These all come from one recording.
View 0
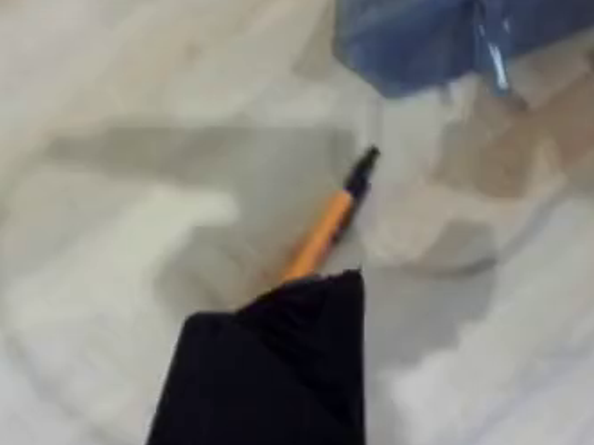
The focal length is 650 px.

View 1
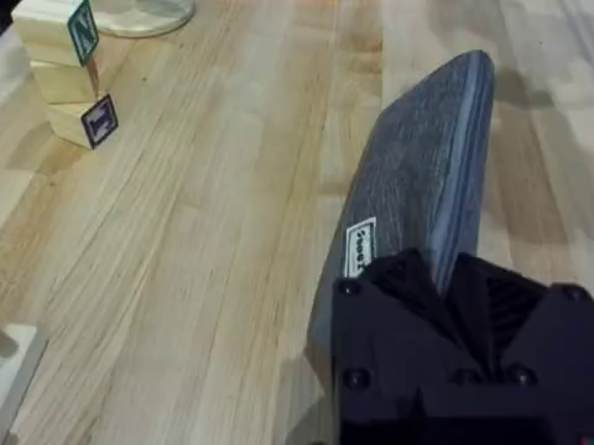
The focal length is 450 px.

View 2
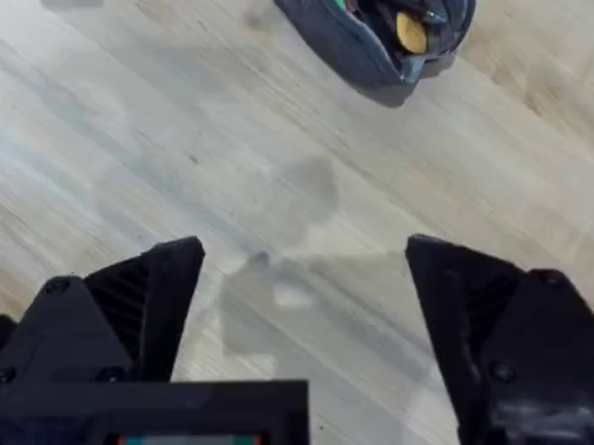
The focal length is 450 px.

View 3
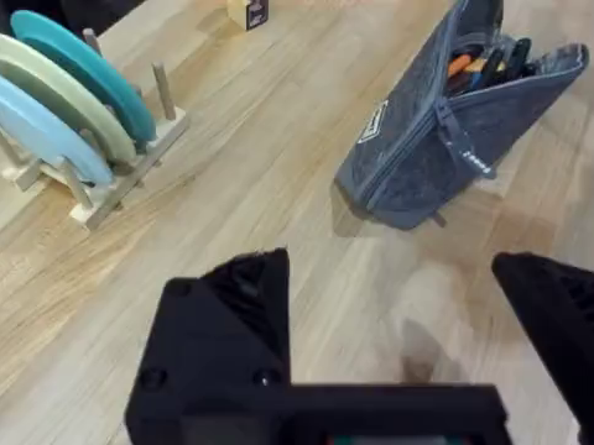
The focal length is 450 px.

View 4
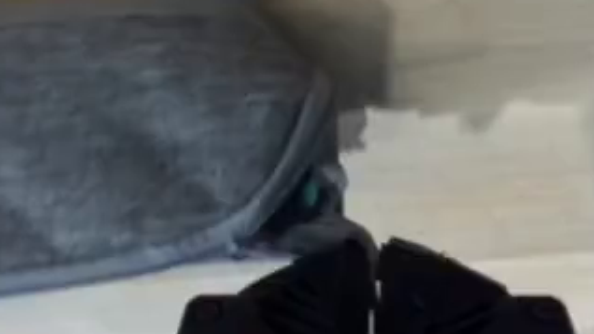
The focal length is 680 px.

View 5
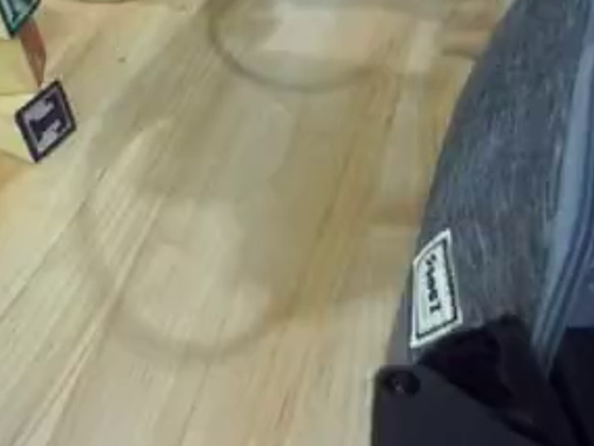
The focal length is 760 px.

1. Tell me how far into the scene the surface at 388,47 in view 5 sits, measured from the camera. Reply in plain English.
The camera is 40.9cm from the surface at 388,47 in view 5.
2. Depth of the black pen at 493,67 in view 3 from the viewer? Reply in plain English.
Roughly 40.5cm from the viewpoint.
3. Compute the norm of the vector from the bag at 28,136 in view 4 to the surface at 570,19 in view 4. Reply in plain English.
Around 16.8cm, point to point.
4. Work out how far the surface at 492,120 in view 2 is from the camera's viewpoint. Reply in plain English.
It's 38.9cm away.
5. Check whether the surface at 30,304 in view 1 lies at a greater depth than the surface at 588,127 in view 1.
No
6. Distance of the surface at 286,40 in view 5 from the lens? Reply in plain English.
It's 41.8cm away.
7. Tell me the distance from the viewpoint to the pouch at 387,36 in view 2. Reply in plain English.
Approximately 35.7cm.
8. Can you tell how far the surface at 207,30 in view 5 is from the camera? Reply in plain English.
Around 42.8cm.
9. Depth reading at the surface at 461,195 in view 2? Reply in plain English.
38.7cm, roughly.
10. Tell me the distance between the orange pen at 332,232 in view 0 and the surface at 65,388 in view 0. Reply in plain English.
I get 17.4cm.
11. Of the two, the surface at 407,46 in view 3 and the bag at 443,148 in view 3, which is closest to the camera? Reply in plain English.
I'd say the bag at 443,148 in view 3.
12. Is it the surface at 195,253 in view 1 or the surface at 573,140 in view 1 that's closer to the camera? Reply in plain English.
The surface at 195,253 in view 1 is closer to the camera.
